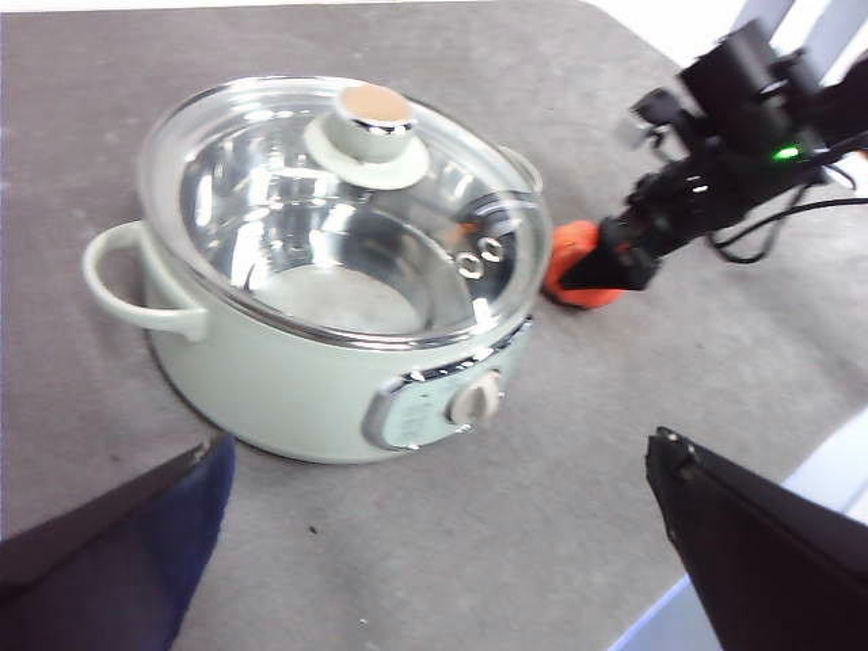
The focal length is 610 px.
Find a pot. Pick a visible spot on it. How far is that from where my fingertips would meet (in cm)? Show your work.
Where the fingertips would meet: at (443, 450), depth ≈ 13.3 cm
Pot: at (342, 247), depth ≈ 49.4 cm
Ahead = object depth − fingertip depth = 49.4 − 13.3 = 36.1 cm
Right of the fingertips ≈ -8.1 cm
Down from the fingertips ≈ -9.0 cm
Total distance = √(ahead² + right² + down²) = √(36.1² + (-8.1)² + (-9.0)²) = 38.1 cm
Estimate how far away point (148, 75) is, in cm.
63.5
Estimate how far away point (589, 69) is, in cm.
93.1
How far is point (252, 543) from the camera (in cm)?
36.0
